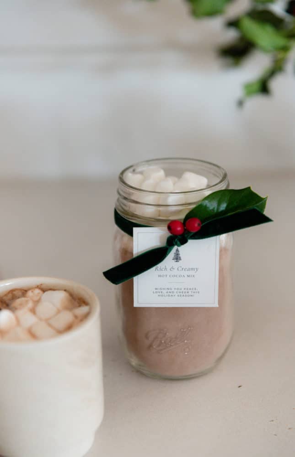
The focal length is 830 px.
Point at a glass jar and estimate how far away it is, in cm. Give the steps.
Pixel: (183, 323)
Opposite edges: (165, 158), (178, 378)
Apparent size = sqrt((178 - 165)^2 + (378 - 158)^2) = 220 px
True size ≈ 14.7 cm
Depth = focal length * true size / apparent size = 830 * 14.7 / 220 = 55.5 cm
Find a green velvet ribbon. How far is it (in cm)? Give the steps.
Pixel: (173, 241)
Opposite edges: (103, 273), (264, 207)
Apparent size = sqrt((264 - 103)^2 + (273 - 207)^2) = 174 px
True size ≈ 11.1 cm
Depth = focal length * true size / apparent size = 830 * 11.1 / 174 = 52.9 cm
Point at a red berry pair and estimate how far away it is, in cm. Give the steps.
Pixel: (180, 226)
Opposite edges: (168, 229), (201, 223)
Apparent size = sqrt((201 - 168)^2 + (229 - 223)^2) = 34 px
True size ≈ 2.1 cm
Depth = focal length * true size / apparent size = 830 * 2.1 / 34 = 51.3 cm
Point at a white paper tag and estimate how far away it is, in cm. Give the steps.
Pixel: (177, 272)
Opposite edges: (134, 254), (217, 282)
Apparent size = sqrt((217 - 134)^2 + (282 - 254)^2) = 88 px
True size ≈ 5.7 cm
Depth = focal length * true size / apparent size = 830 * 5.7 / 88 = 53.8 cm
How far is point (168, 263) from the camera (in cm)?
54.0
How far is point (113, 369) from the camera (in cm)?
58.6
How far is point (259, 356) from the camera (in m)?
0.59
